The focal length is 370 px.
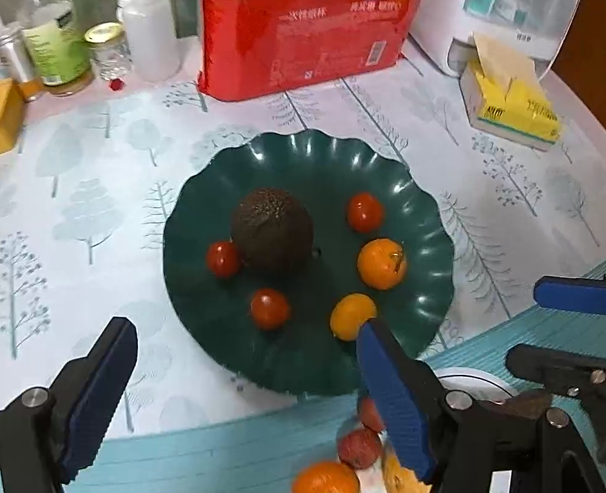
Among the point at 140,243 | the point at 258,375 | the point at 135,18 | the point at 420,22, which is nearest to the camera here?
the point at 258,375

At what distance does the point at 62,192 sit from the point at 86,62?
199 mm

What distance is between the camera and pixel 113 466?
0.211 metres

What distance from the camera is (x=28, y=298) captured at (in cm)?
26.0

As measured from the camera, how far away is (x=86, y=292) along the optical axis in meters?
0.273

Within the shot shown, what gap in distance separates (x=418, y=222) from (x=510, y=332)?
0.452 ft

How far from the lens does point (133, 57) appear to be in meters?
0.383

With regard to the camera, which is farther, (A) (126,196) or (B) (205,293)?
(A) (126,196)

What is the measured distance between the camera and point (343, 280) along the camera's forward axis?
0.997 feet

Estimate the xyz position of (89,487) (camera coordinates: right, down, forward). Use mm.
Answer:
(-147, 182, 199)

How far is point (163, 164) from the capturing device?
34.9 cm

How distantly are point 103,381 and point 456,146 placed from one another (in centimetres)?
43.4

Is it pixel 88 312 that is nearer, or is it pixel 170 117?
pixel 88 312

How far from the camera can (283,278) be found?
29.9 centimetres

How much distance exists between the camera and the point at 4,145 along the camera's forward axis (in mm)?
326

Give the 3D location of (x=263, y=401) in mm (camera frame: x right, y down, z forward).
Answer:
(-26, 113, 254)

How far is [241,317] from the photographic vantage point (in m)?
0.277

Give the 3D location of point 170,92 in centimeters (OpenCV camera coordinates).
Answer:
(-15.7, -18.8, 40.5)

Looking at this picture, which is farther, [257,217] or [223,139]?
[223,139]

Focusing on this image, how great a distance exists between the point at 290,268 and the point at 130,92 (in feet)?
1.035

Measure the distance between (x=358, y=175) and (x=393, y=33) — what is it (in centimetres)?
21.6

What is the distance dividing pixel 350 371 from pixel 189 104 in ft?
1.093

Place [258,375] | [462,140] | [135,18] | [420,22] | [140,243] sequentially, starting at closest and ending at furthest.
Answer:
[258,375] → [140,243] → [135,18] → [462,140] → [420,22]
